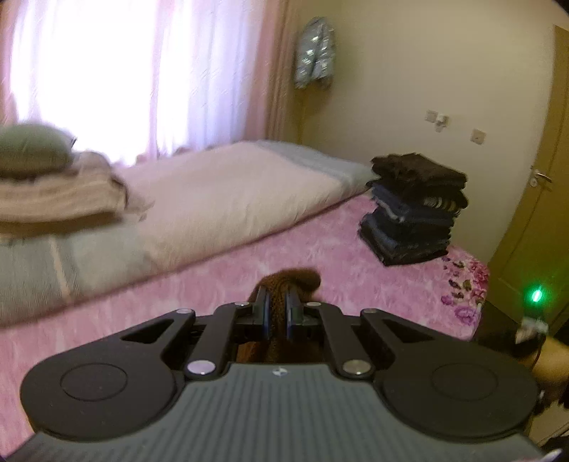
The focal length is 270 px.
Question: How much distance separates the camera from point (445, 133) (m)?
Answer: It's about 1.58 m away.

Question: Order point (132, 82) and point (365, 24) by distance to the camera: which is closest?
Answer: Point (132, 82), it seems.

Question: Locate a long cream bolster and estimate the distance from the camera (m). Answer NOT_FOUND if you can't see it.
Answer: (228, 188), 0.93 m

